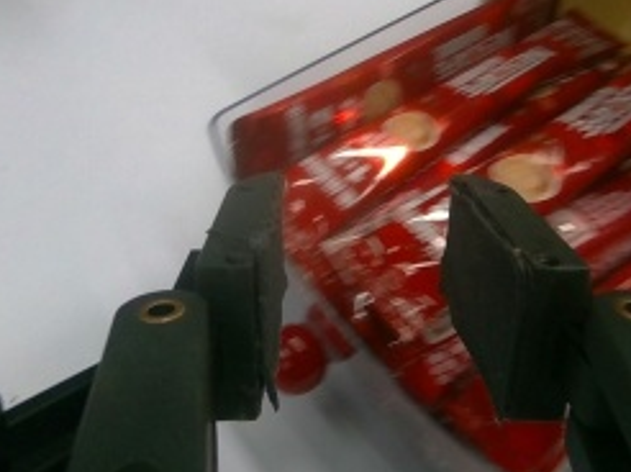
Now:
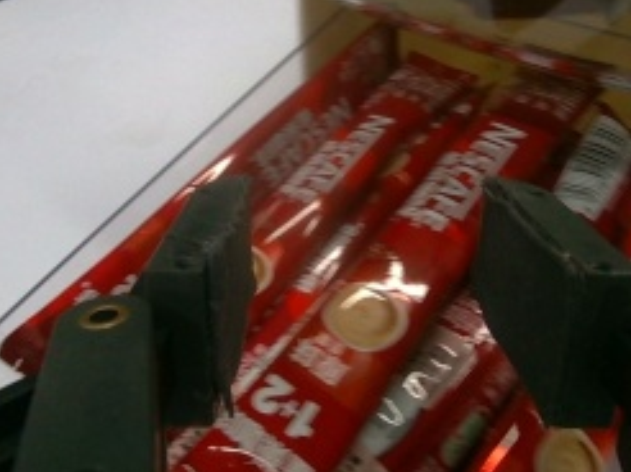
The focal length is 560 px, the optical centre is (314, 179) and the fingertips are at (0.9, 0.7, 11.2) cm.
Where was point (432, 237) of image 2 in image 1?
[581, 141]
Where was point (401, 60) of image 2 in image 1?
[558, 16]
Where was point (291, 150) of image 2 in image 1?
[462, 54]
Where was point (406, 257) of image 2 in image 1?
[565, 146]
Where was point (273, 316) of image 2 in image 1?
[428, 172]
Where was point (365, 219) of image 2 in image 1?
[514, 124]
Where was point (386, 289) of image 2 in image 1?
[540, 165]
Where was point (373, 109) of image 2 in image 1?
[534, 43]
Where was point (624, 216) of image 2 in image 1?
out of view
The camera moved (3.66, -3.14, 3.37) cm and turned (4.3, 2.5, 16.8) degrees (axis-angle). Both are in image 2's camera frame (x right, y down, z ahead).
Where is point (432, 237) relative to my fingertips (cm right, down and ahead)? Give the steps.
Same point in image 1: (581, 141)
Lens distortion: small
Corrected for the turn = (581, 141) rotated by (-4.3, -2.5, -16.8) degrees = (535, 113)
Shift in y = 113 - 237 = -124 px
Pixels from centre = 113 - 179 = -66 px
Depth = (focal length * move down - pixels from centre * move ahead) / shift = (560 * (-3.14) - (-66) * 3.37) / (-124) = (-1758.4 - (-222.42)) / (-124) = -1535.98 / (-124) = 12.4 cm
Right of the camera = (x - centre x) * depth / focal length = (432 - 314) * 12.4 / 560 = 2.6 cm
Down from the camera = (y - centre y) * depth / focal length = (237 - 179) * 12.4 / 560 = 1.3 cm
From the fingertips = (right, down, depth) - fingertips = (2.6, 1.3, 12.4) - (0.9, 0.7, 11.2) = (1.7, 0.6, 1.2) cm
Between the fingers? maybe
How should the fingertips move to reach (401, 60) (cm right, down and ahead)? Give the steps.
Same point in image 1: (558, 16)
Lens distortion: small
Corrected for the turn = (558, 16) rotated by (-4.3, -2.5, -16.8) degrees = (476, 5)
Shift in x = 476 - 401 = 75 px
Pixels from centre = 476 - 314 = 162 px
Depth = (focal length * move right - pixels from centre * move ahead) / shift = (560 * 3.66 - 162 * 3.37) / 75 = (2049.6 - 545.94) / 75 = 1503.66 / 75 = 20.0 cm
Right of the camera = (x - centre x) * depth / focal length = (401 - 314) * 20.0 / 560 = 3.1 cm
Down from the camera = (y - centre y) * depth / focal length = (60 - 179) * 20.0 / 560 = -4.2 cm
From the fingertips = (right, down, depth) - fingertips = (3.1, -4.2, 20.0) - (0.9, 0.7, 11.2) = (2.2, -4.9, 8.8) cm
Between the fingers? no
